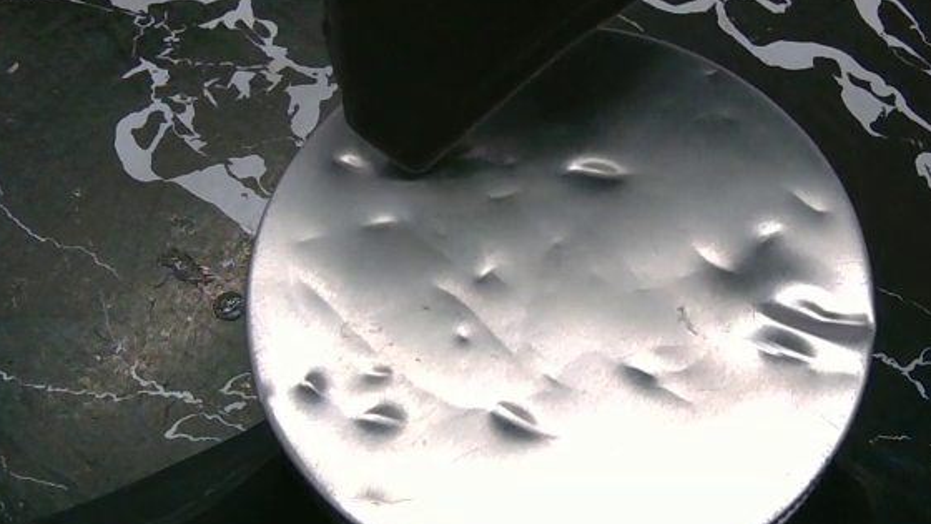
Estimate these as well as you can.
How far is it from the fingertips to the round dented silver lid at (561, 321)? Distance from the claw tips to the round dented silver lid at (561, 321) is estimated at 0.063 meters.
